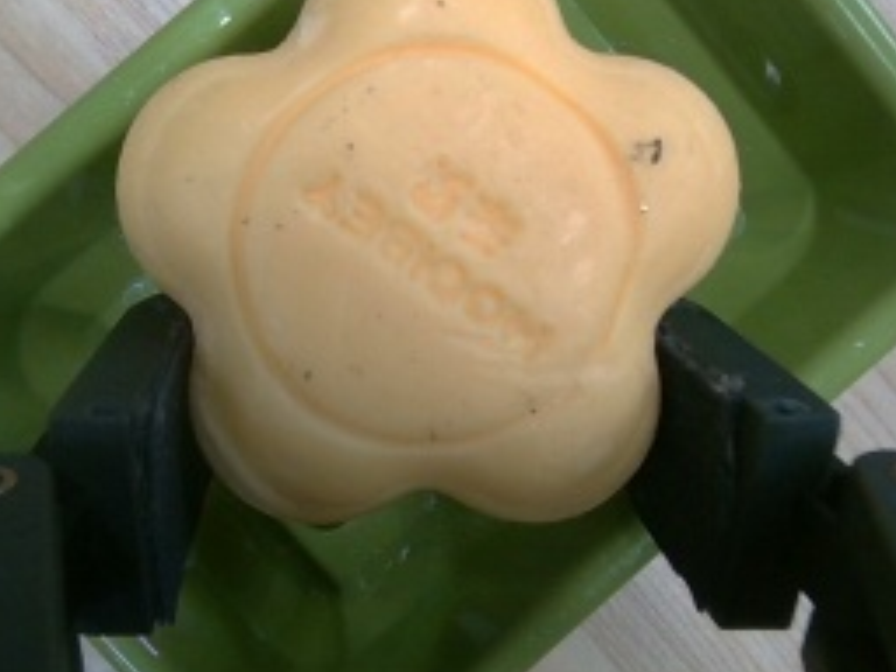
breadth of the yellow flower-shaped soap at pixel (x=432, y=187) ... 6 centimetres.
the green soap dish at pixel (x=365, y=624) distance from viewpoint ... 11 centimetres.
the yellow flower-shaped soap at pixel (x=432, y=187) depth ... 7 centimetres.
